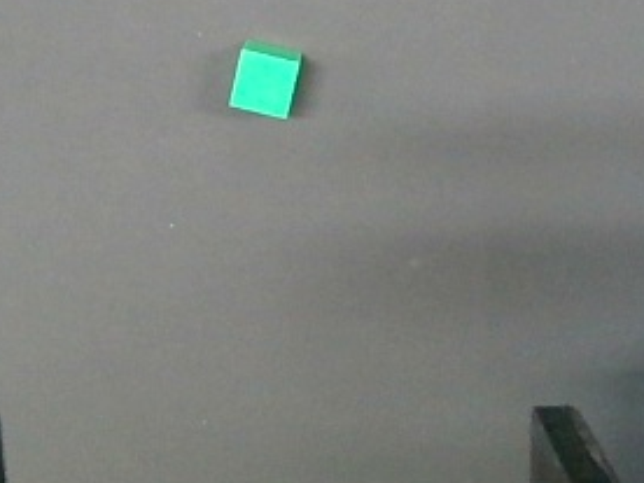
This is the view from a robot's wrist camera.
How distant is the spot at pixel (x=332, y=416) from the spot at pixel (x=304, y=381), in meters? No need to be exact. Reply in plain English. Straight-line distance, the spot at pixel (x=304, y=381) to the spot at pixel (x=332, y=416): 0.03 meters.
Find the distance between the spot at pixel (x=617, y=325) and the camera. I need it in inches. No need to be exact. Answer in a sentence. From the lens, the spot at pixel (x=617, y=325) is about 24 inches away.
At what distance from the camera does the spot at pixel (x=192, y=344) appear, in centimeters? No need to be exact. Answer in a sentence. Relative to the camera, the spot at pixel (x=192, y=344) sits at a depth of 62 centimeters.
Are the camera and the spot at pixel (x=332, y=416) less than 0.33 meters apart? no
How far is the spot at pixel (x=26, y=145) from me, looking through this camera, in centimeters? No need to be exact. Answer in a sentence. From where the picture was taken, the spot at pixel (x=26, y=145) is about 58 centimeters away.
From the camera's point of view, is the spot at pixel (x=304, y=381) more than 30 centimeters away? yes
